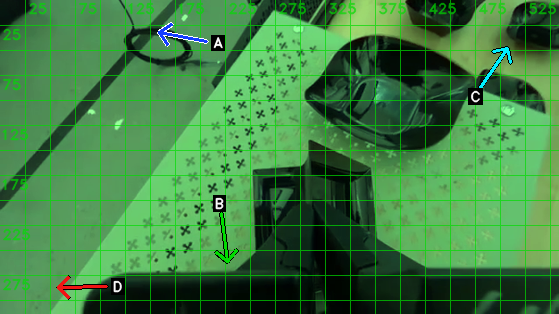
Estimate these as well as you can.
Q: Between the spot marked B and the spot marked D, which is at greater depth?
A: spot marked D
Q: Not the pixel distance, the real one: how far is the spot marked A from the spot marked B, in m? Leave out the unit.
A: 1.394
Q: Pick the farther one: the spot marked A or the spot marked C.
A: spot marked A
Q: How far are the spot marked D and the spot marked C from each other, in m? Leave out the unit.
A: 1.559
